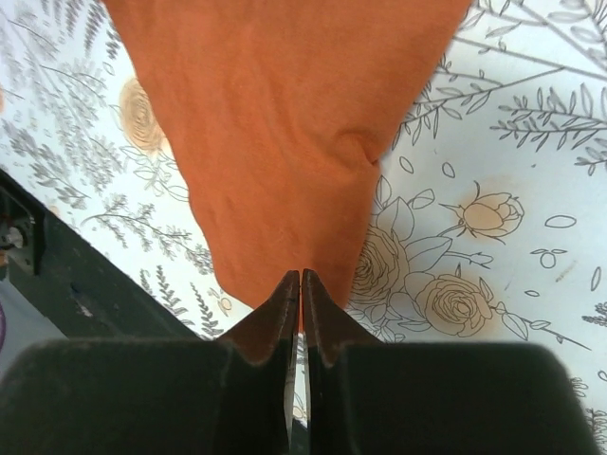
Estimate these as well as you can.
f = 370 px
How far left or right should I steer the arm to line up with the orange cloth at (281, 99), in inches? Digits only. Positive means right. -0.3
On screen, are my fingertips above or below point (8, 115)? below
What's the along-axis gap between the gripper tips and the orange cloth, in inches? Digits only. 2.4
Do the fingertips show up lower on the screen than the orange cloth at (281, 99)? yes
